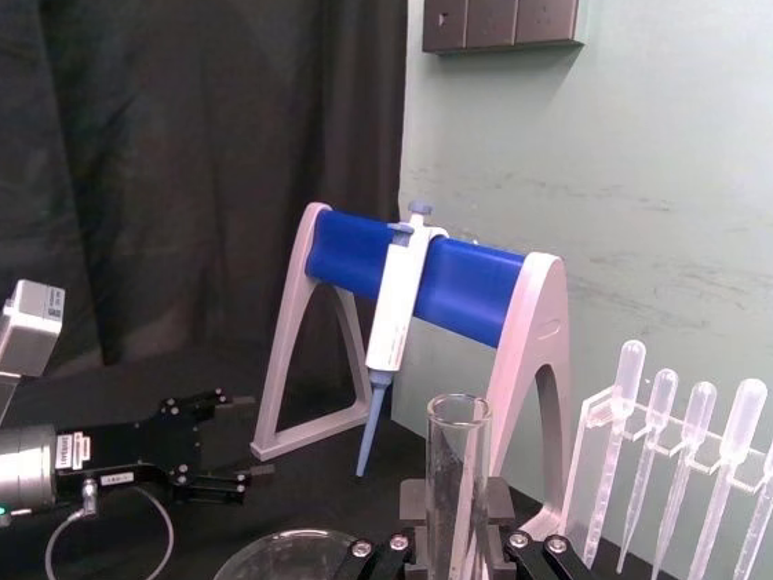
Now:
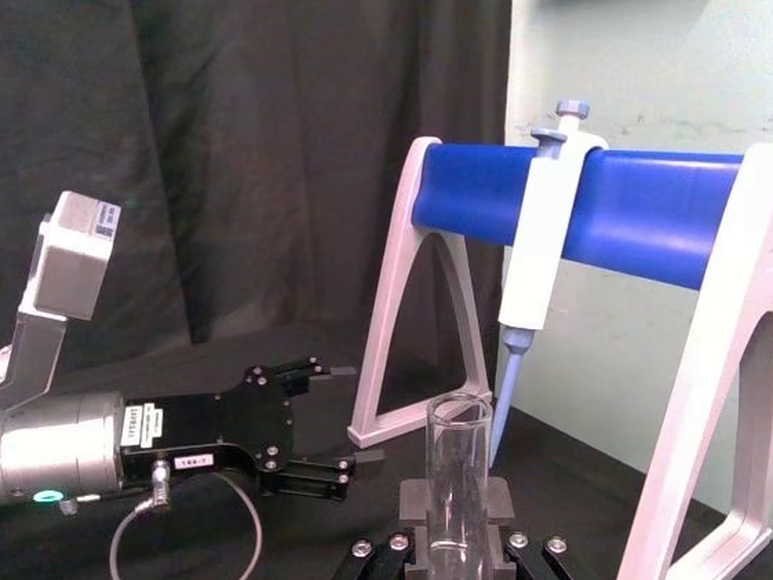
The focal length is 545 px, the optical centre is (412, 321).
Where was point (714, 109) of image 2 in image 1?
[563, 176]
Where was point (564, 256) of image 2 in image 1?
[415, 316]
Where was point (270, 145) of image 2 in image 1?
[183, 183]
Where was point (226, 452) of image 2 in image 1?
[145, 470]
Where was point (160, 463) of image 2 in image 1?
[89, 481]
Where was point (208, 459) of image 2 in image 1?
[129, 476]
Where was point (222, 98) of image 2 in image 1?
[137, 141]
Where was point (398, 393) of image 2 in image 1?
[296, 412]
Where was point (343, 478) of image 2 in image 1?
[241, 488]
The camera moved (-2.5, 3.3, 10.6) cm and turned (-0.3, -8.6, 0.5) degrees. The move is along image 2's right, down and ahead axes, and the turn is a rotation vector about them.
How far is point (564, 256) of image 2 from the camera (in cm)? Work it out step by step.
Same point in image 1: (415, 316)
Lens distortion: small
Corrected for the turn = (415, 316) rotated by (0.3, 8.6, -0.5) degrees = (497, 313)
Parallax in x = 497 − 564 = -67 px
Pixels from centre = 497 − 412 = 85 px
Depth = (focal length × move right − pixels from centre × move ahead) ÷ parallax = (545 × (-2.5) − 85 × 10.6) ÷ (-67) = (-1362.5 − 901) ÷ (-67) = -2263.5 ÷ (-67) = 33.8 cm
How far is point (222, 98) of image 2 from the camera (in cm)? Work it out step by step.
Same point in image 1: (137, 141)
Lens distortion: small
Corrected for the turn = (137, 141) rotated by (0.3, 8.6, -0.5) degrees = (231, 151)
Parallax in y = 151 − 98 = 53 px
Pixels from centre = 151 − 321 = -170 px
Depth = (focal length × move down − pixels from centre × move ahead) ÷ parallax = (545 × 3.3 − (-170) × 10.6) ÷ 53 = (1798.5 − (-1802)) ÷ 53 = 3600.5 ÷ 53 = 67.9 cm
